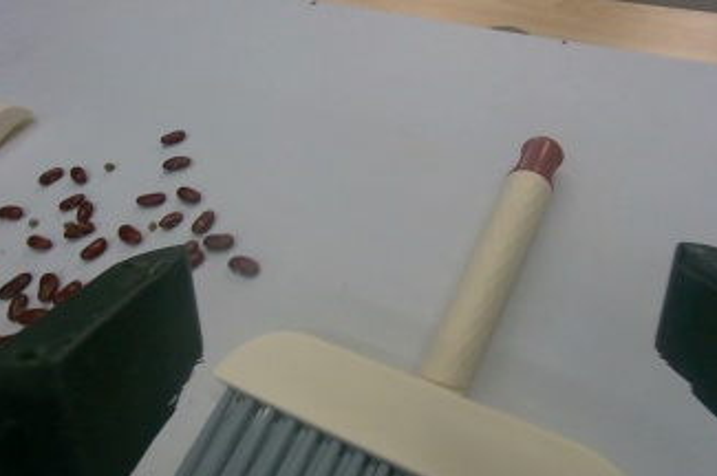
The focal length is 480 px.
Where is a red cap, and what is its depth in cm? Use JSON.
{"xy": [541, 153], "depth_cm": 24.1}
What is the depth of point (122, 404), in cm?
6.6
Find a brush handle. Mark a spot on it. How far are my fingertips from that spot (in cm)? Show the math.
Where the fingertips would meet: at (431, 292), depth ≈ 11.2 cm
Brush handle: at (468, 325), depth ≈ 20.1 cm
Forward = object depth − fingertip depth = 20.1 − 11.2 = 8.9 cm
Right of the fingertips ≈ 2.2 cm
Down from the fingertips ≈ 1.9 cm
Total distance = √(forward² + right² + down²) = √(8.9² + 2.2² + 1.9²) = 9.4 cm
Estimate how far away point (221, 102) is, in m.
0.322
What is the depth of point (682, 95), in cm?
28.1
